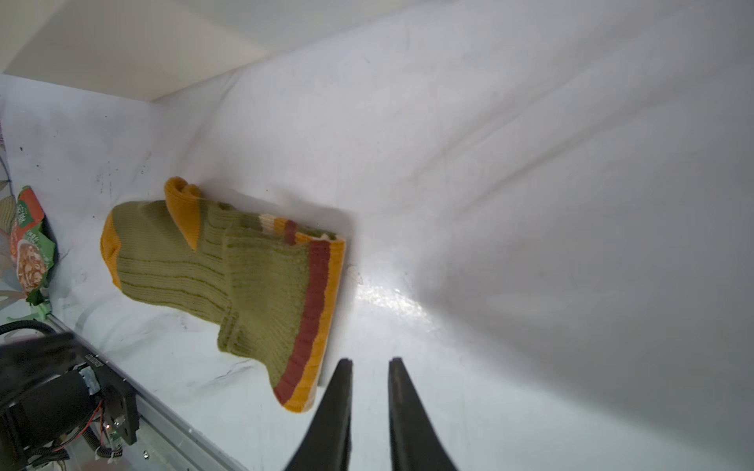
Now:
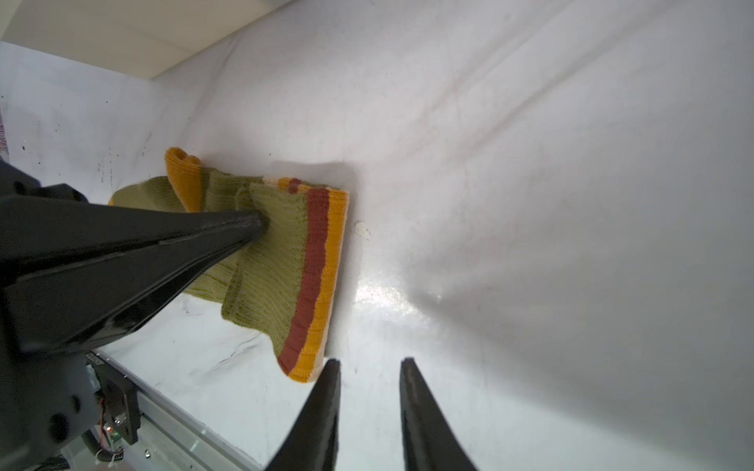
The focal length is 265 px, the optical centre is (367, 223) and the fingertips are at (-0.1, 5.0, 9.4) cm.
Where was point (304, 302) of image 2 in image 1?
[302, 343]
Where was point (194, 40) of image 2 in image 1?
[194, 74]
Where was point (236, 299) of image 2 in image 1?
[233, 330]
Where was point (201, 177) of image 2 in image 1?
[199, 209]
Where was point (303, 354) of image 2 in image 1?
[298, 388]
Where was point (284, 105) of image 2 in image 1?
[281, 146]
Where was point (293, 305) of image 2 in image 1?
[291, 345]
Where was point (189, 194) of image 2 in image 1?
[187, 224]
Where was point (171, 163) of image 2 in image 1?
[170, 195]
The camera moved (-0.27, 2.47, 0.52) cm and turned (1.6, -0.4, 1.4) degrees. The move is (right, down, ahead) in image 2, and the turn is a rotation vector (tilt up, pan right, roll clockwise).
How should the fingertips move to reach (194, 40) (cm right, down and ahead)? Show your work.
Same point in image 1: (194, 74)
Lens distortion: small
Corrected for the turn = (194, 74) rotated by (-1.6, 0.4, -1.4) degrees = (196, 88)
Disparity in y = 88 - 40 = 48 px
Pixels from centre = 88 - 223 = -135 px
Depth = (focal length * move down - pixels from centre * move ahead) / disparity = (265 * 2.47 - (-135) * 0.52) / 48 = (654.55 - (-70.2)) / 48 = 724.75 / 48 = 15.1 cm
Right of the camera ≈ -9.9 cm
Down from the camera ≈ -9.8 cm
From the fingertips = (right, down, depth) - fingertips = (-9.9, -9.8, 15.1) - (-0.1, 5.0, 9.4) = (-9.8, -14.8, 5.7) cm
Would the fingertips close on that exact spot? no
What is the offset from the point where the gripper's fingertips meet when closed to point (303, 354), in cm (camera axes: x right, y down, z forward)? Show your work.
Same point in image 1: (298, 388)
Lens distortion: small
Corrected for the turn = (298, 388) rotated by (-1.6, 0.4, -1.4) degrees = (303, 400)
Disparity in y = 400 - 354 = 46 px
Pixels from centre = 400 - 223 = 177 px
Depth = (focal length * move down - pixels from centre * move ahead) / disparity = (265 * 2.47 - 177 * 0.52) / 46 = (654.55 - 92.04) / 46 = 562.51 / 46 = 12.2 cm
Right of the camera ≈ -3.0 cm
Down from the camera ≈ 5.7 cm
From the fingertips = (right, down, depth) - fingertips = (-3.0, 5.7, 12.2) - (-0.1, 5.0, 9.4) = (-2.9, 0.7, 2.8) cm
Would the fingertips close on that exact spot? no
